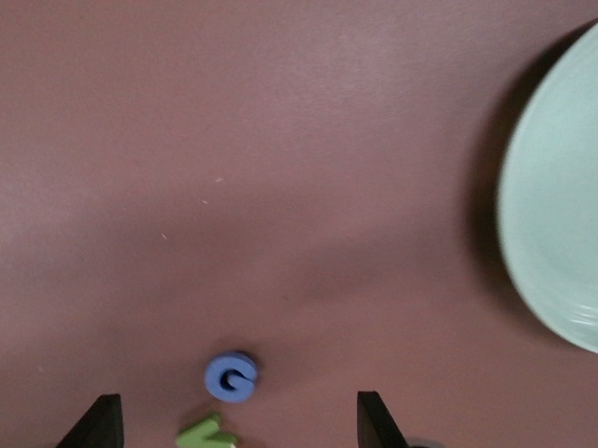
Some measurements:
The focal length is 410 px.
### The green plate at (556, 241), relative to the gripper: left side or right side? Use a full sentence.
To center on the green plate at (556, 241), the arm must translate right.

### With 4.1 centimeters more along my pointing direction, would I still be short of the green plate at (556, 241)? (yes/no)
yes

